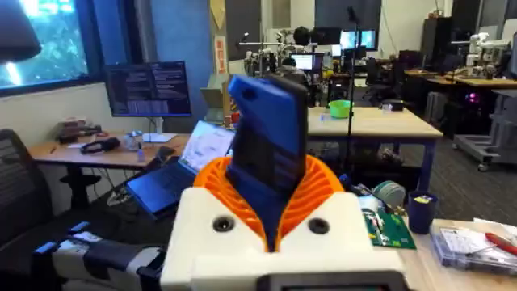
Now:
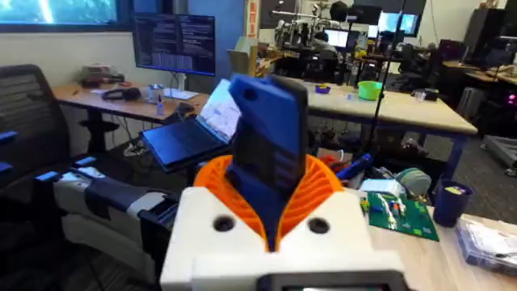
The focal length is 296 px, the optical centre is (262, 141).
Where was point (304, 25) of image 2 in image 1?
[271, 54]
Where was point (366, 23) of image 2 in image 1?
[328, 44]
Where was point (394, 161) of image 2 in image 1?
[372, 173]
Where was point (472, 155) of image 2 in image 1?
[446, 156]
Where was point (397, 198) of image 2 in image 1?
[374, 213]
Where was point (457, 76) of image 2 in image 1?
[419, 83]
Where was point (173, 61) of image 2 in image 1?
[149, 106]
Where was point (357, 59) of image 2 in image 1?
[325, 78]
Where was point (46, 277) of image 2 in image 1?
out of view
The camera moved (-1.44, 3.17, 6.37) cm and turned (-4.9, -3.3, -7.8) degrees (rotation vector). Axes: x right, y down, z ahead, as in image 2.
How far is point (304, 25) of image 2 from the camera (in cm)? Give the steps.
Match in image 1: (271, 54)
Lens distortion: small
Without the rotation = (271, 54) rotated by (4.9, 3.3, 7.8) degrees = (302, 29)
Parallax in y = 29 - 25 = 4 px, too small to triangulate
Depth: about 500.3 cm
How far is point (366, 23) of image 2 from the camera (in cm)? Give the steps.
Match in image 1: (328, 44)
Lens distortion: small
Without the rotation = (328, 44) rotated by (4.9, 3.3, 7.8) degrees = (364, 25)
Parallax in x = 364 - 366 = -2 px, too small to triangulate
Depth: about 563.5 cm
